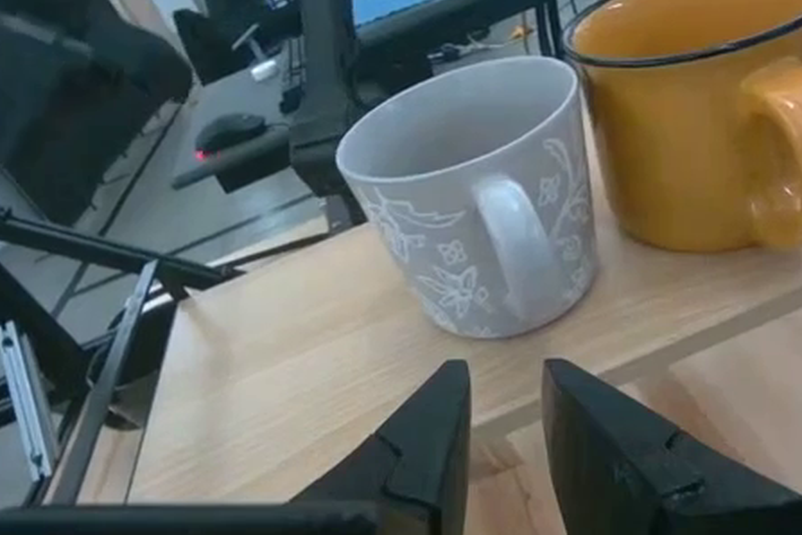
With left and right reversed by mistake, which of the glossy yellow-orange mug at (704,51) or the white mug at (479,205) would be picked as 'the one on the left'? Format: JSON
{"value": "the glossy yellow-orange mug"}
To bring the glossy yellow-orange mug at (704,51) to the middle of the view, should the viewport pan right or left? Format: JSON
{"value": "right"}
